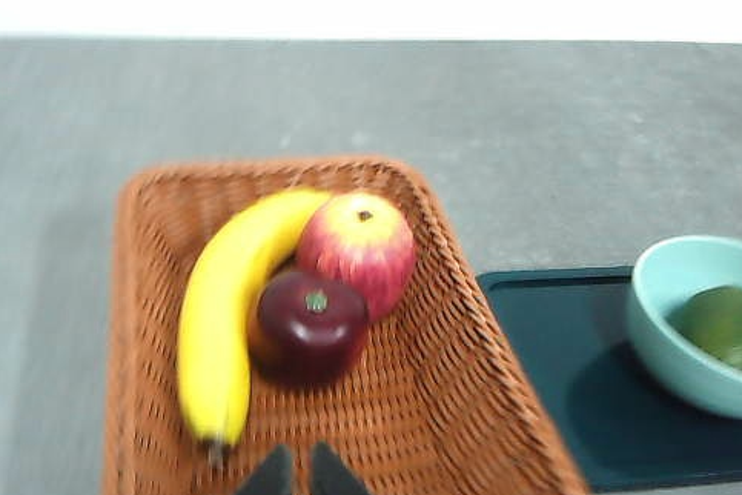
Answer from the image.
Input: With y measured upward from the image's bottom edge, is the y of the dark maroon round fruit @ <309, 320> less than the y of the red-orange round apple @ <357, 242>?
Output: Yes.
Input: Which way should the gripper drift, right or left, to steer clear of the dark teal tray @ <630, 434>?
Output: Left.
